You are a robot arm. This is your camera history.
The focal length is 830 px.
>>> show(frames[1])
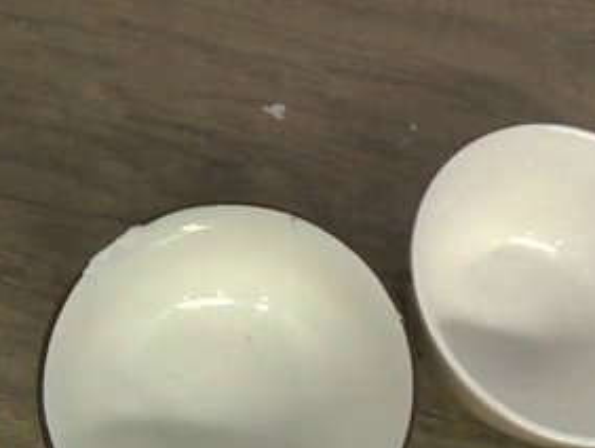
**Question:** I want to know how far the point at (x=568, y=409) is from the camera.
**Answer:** about 301 mm

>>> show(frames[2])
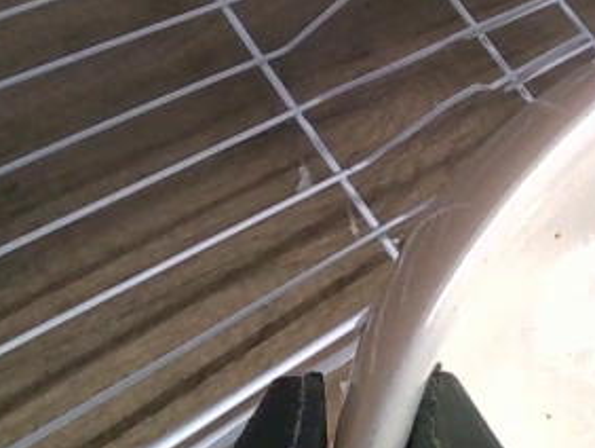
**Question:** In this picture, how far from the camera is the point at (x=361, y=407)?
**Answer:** about 81 mm

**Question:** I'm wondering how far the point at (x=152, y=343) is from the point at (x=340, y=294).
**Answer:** about 76 mm

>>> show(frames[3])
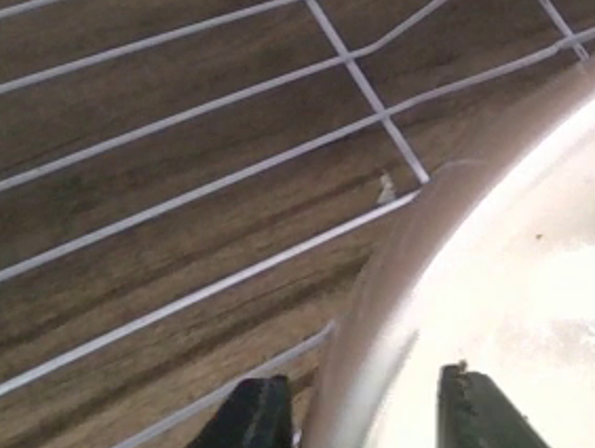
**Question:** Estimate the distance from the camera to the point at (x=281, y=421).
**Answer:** about 87 mm

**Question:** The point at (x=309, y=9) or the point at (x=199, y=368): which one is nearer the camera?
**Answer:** the point at (x=199, y=368)

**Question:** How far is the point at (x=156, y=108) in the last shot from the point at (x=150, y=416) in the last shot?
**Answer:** about 108 mm

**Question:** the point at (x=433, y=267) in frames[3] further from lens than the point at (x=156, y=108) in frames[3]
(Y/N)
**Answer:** N

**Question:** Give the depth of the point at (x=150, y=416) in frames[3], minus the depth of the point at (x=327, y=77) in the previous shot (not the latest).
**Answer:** -115 mm

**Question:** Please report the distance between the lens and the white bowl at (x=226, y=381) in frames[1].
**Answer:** about 287 mm

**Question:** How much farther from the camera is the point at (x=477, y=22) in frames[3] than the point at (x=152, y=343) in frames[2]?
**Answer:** 63 mm

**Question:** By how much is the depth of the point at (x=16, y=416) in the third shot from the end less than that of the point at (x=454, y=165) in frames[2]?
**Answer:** 69 mm

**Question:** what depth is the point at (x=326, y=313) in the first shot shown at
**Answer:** about 289 mm

